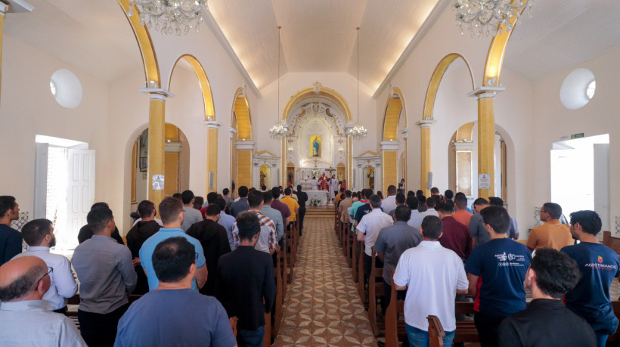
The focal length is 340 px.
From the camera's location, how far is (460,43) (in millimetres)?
7965

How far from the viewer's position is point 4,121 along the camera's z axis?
267 inches

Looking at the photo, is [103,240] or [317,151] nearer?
[103,240]

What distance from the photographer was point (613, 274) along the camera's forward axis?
2.48 m

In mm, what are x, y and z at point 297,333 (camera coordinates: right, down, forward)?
(-155, 1981, 4230)

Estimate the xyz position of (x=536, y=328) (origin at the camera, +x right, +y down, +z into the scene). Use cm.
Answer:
(103, 71, 156)

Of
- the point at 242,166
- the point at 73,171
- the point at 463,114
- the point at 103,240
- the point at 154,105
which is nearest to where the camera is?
the point at 103,240

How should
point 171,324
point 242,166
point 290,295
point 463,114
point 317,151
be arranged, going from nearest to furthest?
point 171,324, point 290,295, point 463,114, point 242,166, point 317,151

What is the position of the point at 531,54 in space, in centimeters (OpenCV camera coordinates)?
(582, -312, 897)

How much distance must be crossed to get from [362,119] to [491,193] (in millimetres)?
12122

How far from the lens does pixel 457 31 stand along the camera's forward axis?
8.05m

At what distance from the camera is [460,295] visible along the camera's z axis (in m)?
3.80

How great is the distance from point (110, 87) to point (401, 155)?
12.6m

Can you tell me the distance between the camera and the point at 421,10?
31.8ft

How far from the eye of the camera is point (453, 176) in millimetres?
13227

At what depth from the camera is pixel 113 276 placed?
8.75 ft

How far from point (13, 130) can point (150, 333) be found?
7842 millimetres

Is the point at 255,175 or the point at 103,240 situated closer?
the point at 103,240

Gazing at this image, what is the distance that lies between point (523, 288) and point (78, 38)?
9707 mm

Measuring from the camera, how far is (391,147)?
1683 cm

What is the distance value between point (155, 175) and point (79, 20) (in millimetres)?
3986

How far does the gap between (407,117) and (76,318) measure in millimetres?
11227
